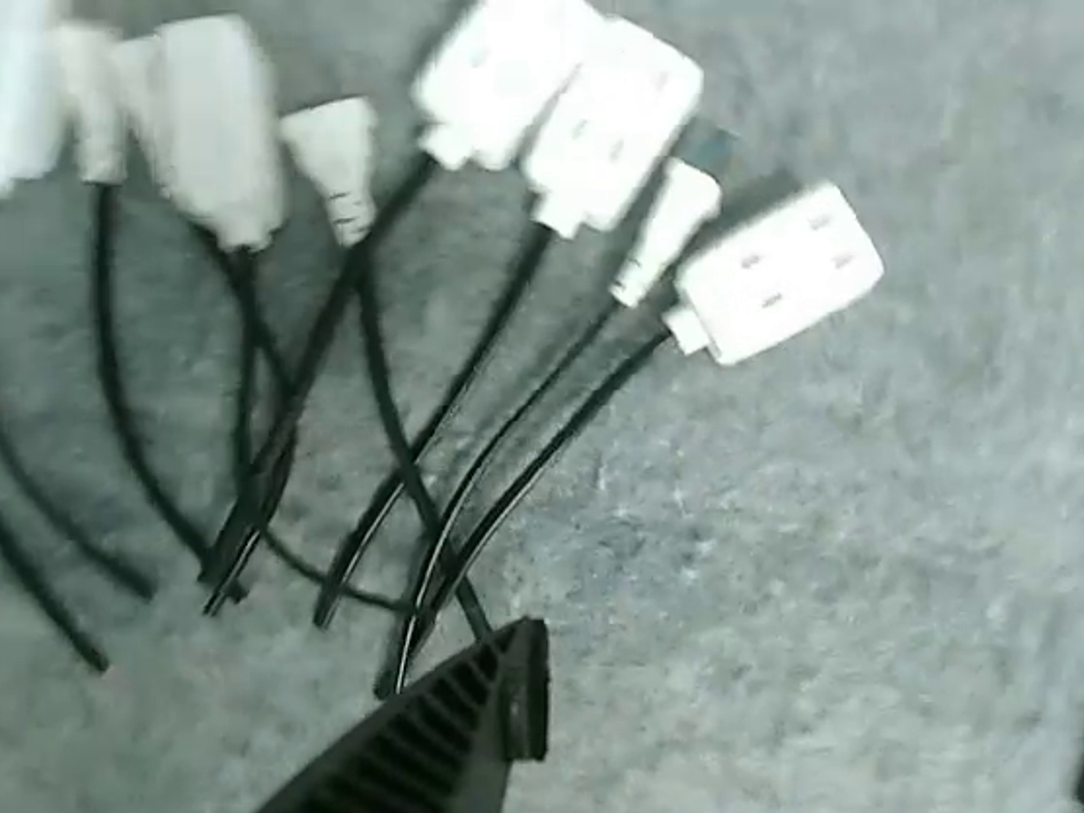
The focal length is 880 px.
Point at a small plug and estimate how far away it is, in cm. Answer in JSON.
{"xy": [669, 217], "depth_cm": 23.5}
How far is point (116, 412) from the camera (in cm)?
24.6
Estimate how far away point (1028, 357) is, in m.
0.248
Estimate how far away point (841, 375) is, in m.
0.248
